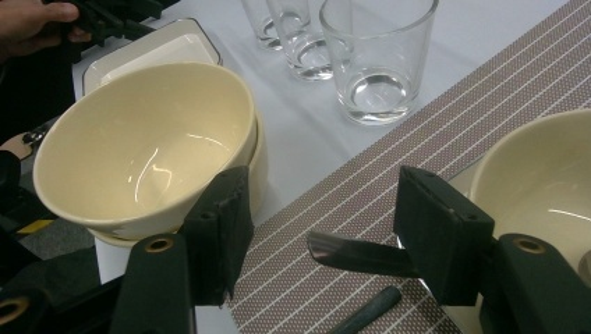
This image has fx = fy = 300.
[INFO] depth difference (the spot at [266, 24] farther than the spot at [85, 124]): 12.5cm.
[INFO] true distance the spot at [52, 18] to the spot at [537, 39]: 51.0cm.
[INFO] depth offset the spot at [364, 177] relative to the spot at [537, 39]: -3.7cm.
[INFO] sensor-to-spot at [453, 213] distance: 7.2cm.
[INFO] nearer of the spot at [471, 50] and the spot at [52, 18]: The spot at [471, 50].
